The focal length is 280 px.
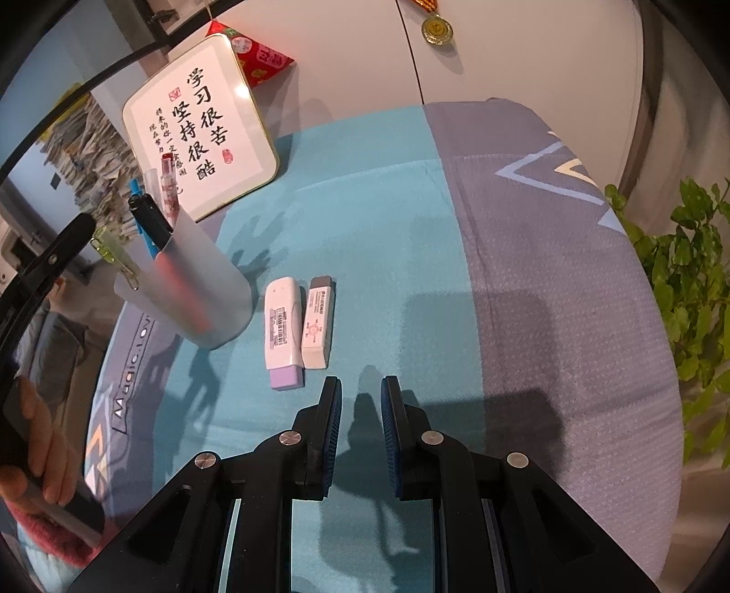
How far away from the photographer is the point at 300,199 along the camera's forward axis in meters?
0.27

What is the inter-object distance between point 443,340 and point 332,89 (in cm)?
58.0

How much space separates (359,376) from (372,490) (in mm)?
68

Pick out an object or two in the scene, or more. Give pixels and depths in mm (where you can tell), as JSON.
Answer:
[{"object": "black marker", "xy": [151, 219], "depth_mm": 114}, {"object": "green clip", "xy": [114, 260]}, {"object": "green plant", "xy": [685, 274]}, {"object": "white eraser", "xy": [317, 326], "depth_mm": 177}, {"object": "red-capped pen", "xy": [167, 183], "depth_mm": 133}]

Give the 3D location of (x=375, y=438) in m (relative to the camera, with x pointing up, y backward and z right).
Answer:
(-0.069, -0.143, 0.007)

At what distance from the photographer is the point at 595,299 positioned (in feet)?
0.46

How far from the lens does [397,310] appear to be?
0.18 meters

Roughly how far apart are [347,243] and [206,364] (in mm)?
152

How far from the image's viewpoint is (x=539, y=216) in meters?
0.18

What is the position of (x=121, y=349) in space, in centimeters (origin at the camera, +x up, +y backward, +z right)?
(-4.7, -25.2, -30.0)

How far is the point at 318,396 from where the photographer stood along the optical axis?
164 mm

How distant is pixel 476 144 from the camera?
0.25 m

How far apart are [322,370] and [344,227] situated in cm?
12.3

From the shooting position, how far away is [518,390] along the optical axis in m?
0.13

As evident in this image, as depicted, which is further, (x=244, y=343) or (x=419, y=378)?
(x=244, y=343)

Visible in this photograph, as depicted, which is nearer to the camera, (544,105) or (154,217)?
(154,217)

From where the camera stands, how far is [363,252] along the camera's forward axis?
21.1cm

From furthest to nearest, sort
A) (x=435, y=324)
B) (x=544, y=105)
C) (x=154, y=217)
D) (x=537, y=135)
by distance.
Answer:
(x=544, y=105) → (x=537, y=135) → (x=435, y=324) → (x=154, y=217)
